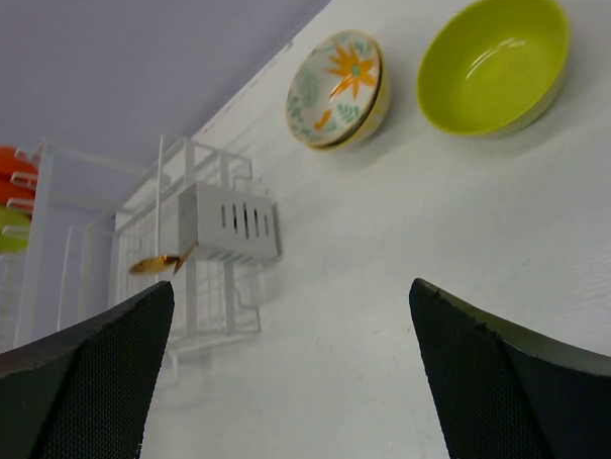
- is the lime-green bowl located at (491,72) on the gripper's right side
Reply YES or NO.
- YES
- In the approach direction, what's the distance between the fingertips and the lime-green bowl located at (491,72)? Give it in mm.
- 240 mm
